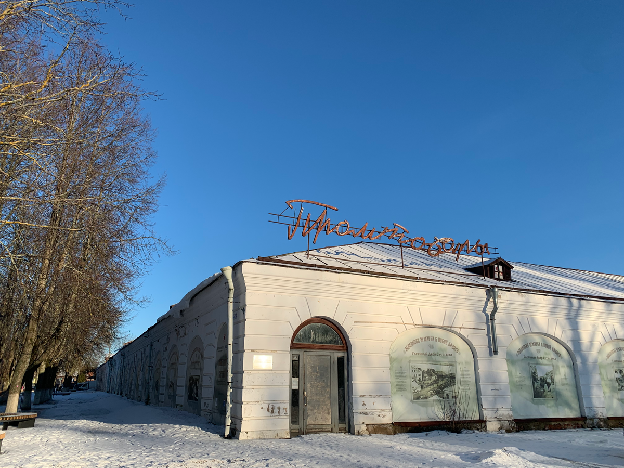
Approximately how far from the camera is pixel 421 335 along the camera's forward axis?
13234mm

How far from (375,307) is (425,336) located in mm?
1993

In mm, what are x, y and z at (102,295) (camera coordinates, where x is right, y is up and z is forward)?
(-7068, -2058, 14547)

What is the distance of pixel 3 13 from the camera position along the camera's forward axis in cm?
666

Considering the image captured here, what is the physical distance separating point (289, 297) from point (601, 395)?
38.7 ft

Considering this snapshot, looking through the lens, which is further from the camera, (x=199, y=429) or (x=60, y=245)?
(x=60, y=245)

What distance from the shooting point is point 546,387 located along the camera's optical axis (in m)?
14.5

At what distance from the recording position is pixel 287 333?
11406 millimetres

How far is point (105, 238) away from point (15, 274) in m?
3.38

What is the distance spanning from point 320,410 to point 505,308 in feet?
23.8

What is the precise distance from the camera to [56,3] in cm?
717

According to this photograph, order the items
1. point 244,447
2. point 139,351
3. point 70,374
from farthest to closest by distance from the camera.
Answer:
1. point 70,374
2. point 139,351
3. point 244,447

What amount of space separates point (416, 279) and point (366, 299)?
1.85m

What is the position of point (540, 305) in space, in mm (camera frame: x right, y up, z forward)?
(7873, -2463, 14875)

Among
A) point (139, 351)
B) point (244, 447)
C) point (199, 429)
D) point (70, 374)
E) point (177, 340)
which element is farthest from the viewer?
point (70, 374)

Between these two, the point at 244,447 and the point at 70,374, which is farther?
the point at 70,374

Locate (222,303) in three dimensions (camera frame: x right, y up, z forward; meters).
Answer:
(-2.67, -2.07, 12.86)

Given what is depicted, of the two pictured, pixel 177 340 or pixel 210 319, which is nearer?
pixel 210 319

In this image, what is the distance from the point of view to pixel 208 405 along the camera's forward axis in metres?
13.2

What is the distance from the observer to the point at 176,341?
1812 cm

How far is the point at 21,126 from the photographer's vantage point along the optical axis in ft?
26.8

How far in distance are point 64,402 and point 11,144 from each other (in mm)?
28463

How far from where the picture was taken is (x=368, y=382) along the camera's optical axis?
39.2 ft
